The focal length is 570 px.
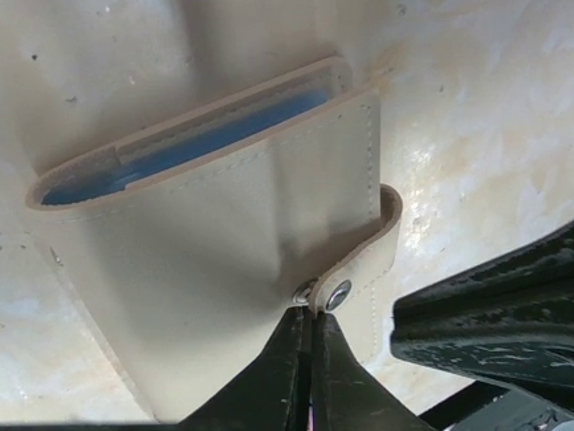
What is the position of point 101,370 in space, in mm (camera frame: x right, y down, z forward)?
(-52, 44, 160)

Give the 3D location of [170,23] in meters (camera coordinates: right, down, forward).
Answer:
(-0.022, -0.037, 0.114)

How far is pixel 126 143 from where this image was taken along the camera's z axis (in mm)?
122

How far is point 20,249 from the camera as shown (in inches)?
4.97

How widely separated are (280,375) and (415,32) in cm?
9.4

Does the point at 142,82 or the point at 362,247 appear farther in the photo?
the point at 362,247

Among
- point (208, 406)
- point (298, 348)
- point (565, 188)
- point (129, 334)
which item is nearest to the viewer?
point (208, 406)

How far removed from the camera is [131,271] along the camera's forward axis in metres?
0.12

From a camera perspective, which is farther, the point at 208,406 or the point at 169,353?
the point at 169,353

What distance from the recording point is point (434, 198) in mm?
190

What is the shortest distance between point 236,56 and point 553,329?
0.273 ft

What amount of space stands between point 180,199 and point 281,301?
0.05 metres

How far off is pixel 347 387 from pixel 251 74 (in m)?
0.07

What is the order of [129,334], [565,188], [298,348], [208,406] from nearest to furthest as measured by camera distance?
[208,406], [298,348], [129,334], [565,188]

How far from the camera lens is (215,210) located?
0.12 meters

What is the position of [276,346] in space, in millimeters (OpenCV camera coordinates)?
(-2, 26, 112)

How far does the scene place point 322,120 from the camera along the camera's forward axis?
12.1 cm

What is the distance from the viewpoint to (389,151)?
0.543 feet

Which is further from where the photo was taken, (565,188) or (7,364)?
(565,188)

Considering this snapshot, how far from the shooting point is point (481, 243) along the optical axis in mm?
223

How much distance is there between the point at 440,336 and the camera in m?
0.11

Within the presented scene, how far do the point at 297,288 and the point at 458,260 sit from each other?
3.89 inches
